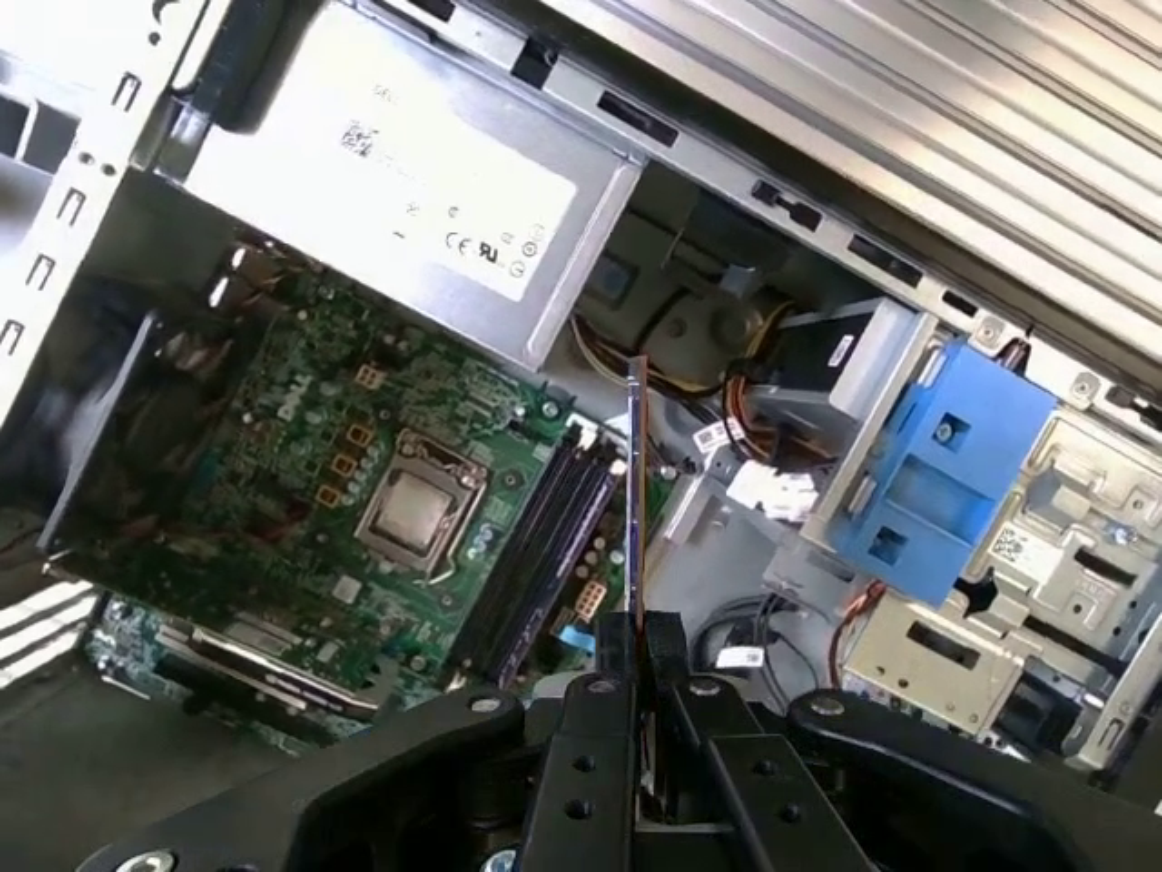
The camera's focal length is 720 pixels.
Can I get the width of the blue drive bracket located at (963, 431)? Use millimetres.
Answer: 44
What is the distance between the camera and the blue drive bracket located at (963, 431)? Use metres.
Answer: 0.240
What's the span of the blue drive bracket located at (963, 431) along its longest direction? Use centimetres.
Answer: 8.0
